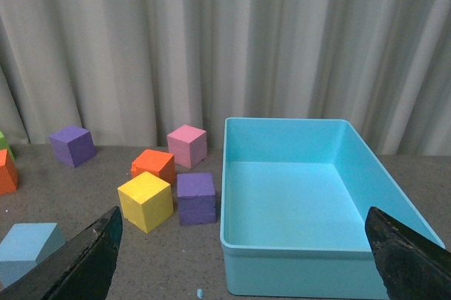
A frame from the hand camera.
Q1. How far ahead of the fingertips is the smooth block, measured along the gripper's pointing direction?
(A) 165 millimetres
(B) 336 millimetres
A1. (A) 165 millimetres

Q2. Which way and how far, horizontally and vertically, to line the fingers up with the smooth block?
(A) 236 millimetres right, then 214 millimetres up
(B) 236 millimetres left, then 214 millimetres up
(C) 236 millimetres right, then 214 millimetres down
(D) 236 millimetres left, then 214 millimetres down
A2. (D) 236 millimetres left, then 214 millimetres down

